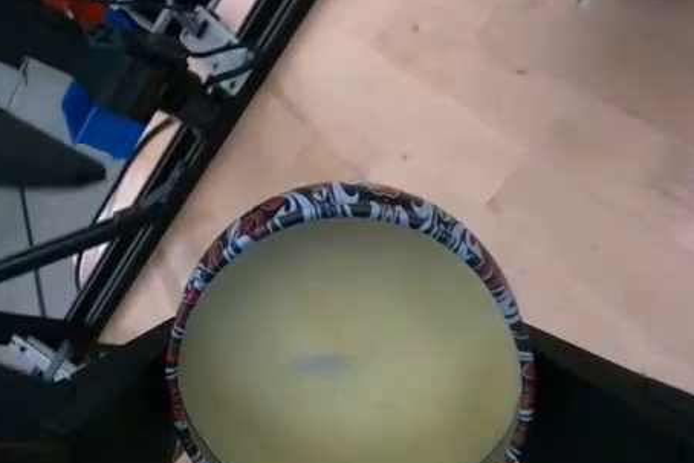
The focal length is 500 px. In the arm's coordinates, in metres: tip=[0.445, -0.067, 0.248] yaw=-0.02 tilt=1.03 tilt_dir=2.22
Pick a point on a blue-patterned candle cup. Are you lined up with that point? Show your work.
Blue-patterned candle cup: pixel (323, 208)
Where the gripper would land if lowered vertically: (334, 333)
Offset right in the picture ≈ 0.026 m (measured in the arm's xy plane; from this camera angle, the point appears left of the landing spot)
Offset up in the picture ≈ 0.012 m
Picture right, in the arm's axes = (cos(yaw), sin(yaw)) = (cos(-0.02), sin(-0.02)) = (1.000, -0.020)
Picture up, in the arm's axes = (-sin(yaw), cos(yaw)) = (0.020, 1.000)
Move = offset right × picture right + offset up × picture up = 0.026 × (1.000, -0.020) + 0.012 × (0.020, 1.000) = (0.026, 0.011) m
Goal = tip + move = (0.445, -0.067) + (0.026, 0.011) = (0.471, -0.056) m
Length of the move = √(0.026² + 0.011²) = 0.028 m
Lined up (within 0.02 m)? 0.028 ≥ 0.02, so no
